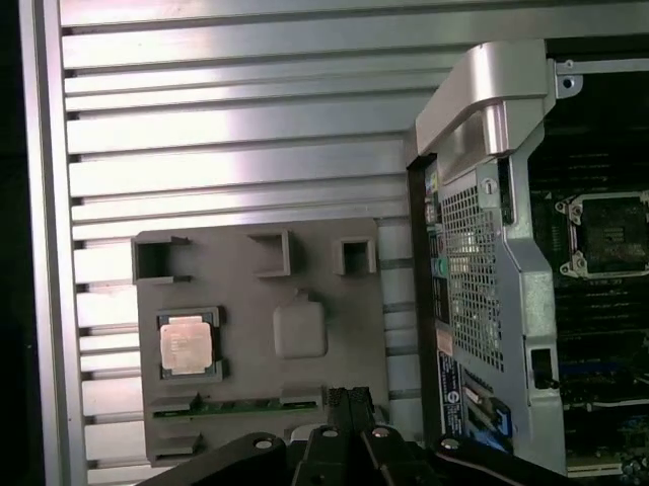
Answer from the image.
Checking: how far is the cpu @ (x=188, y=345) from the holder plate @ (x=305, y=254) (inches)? Somewhere around 5.0 inches.
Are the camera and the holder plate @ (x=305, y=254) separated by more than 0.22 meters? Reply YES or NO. YES
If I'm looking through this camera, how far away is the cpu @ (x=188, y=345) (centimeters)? Roughly 34.2 centimeters.
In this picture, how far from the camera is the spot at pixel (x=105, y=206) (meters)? I'd estimate 0.366 meters.
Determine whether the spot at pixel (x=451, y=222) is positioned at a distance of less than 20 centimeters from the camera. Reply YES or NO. NO
